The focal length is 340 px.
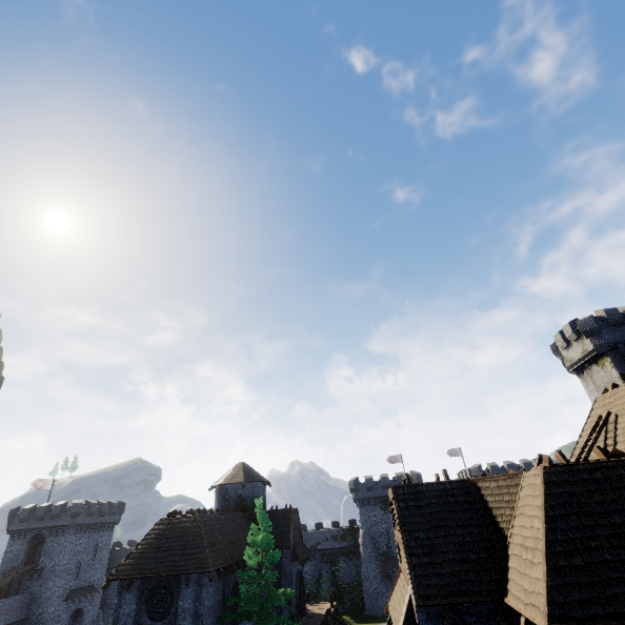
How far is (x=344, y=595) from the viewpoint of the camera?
5220cm

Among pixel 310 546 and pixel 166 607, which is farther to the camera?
pixel 310 546

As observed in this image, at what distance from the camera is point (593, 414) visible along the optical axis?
16.4 m

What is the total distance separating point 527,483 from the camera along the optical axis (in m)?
11.2

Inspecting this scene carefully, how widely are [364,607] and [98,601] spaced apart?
133 ft

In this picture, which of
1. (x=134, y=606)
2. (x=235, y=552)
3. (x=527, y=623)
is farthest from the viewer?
(x=235, y=552)

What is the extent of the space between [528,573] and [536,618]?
1191mm

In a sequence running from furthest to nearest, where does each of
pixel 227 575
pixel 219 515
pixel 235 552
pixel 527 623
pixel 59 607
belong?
pixel 59 607 > pixel 219 515 > pixel 235 552 > pixel 227 575 > pixel 527 623

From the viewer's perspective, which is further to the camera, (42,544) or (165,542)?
(42,544)

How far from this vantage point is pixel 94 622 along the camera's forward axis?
168 feet

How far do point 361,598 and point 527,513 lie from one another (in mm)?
55452

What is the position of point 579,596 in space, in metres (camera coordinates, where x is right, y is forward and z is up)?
(6.08, 7.80, -6.46)

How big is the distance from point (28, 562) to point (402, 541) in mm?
63525

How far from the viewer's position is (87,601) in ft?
167

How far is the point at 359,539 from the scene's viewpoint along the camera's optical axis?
5349 cm

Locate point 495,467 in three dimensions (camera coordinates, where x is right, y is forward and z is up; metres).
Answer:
(28.93, 53.79, -24.51)

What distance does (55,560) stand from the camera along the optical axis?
47.9 meters

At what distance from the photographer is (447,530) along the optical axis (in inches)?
465

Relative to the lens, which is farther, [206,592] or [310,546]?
[310,546]

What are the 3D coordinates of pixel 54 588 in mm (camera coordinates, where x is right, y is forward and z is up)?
(-34720, 46265, -37086)

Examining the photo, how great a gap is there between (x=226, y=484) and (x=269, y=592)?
549 inches

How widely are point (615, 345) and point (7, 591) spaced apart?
78413 mm

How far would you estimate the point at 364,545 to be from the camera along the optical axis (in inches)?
2043
